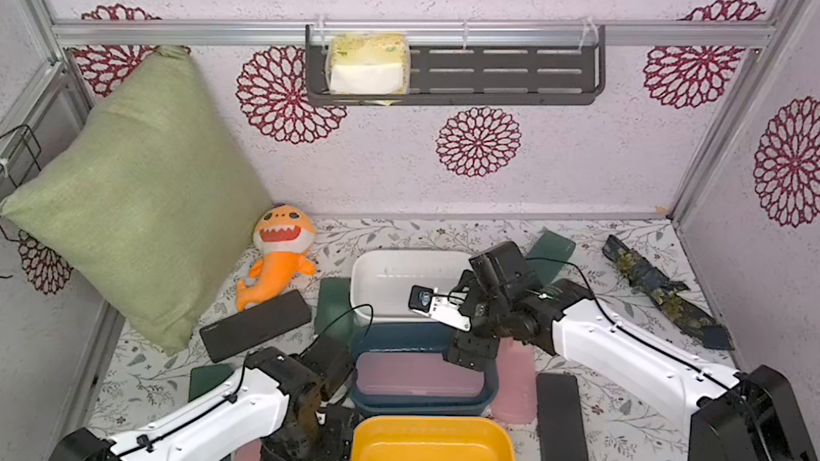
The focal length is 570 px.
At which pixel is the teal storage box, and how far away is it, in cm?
(391, 359), 102.4 cm
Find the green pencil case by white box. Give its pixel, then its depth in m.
(334, 313), 1.064 m
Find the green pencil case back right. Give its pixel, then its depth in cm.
(548, 255), 117.8 cm
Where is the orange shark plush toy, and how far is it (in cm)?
(282, 233), 110.0 cm
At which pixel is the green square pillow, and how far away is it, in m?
(146, 190), 0.593 m
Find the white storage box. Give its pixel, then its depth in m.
(381, 276), 1.126 m
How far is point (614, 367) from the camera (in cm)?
57.4
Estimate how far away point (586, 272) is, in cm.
114.9
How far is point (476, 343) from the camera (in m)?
0.810
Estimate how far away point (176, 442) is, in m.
0.491
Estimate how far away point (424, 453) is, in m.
0.906
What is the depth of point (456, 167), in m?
1.204
